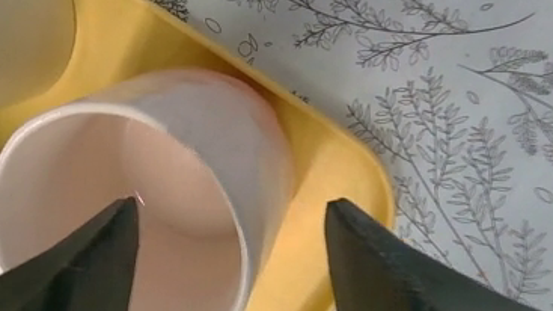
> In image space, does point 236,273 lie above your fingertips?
No.
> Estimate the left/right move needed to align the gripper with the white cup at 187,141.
1.2 centimetres to the left.
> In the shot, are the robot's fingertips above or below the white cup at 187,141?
Below.
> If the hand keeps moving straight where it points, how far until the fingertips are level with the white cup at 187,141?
2.0 centimetres.
